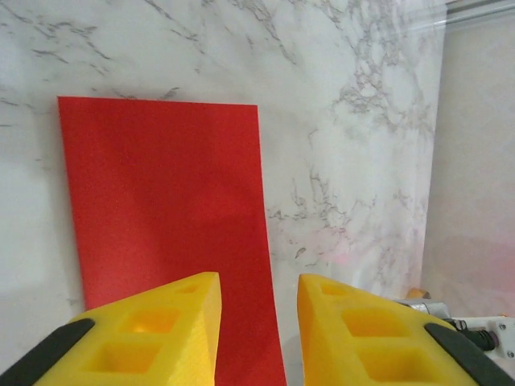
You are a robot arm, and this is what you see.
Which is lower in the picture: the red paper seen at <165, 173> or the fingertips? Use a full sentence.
The fingertips are lower in the picture.
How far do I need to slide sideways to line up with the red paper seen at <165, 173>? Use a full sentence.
Seen from the wrist camera, the red paper seen at <165, 173> is offset from the fingertips by 4.3 centimeters left.
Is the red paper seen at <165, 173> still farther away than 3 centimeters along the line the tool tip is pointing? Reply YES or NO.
YES
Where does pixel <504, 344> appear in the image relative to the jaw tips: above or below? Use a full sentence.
Pixel <504, 344> appears below the jaw tips in the image.
